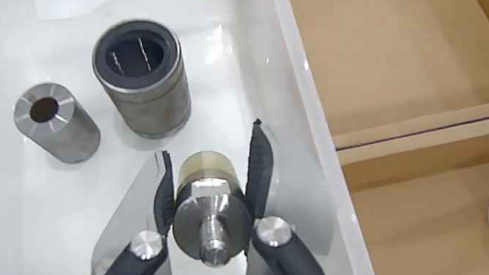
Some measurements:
**Question:** What's the physical length of the smaller steel cylinder?
**Answer:** 60 mm

**Question:** Width of the smaller steel cylinder please.
**Answer:** 35 mm

**Question:** Distance of the thick steel sleeve from the lens?
**Answer:** 191 mm

**Question:** So how far away from us is the smaller steel cylinder in this picture?
**Answer:** 207 mm

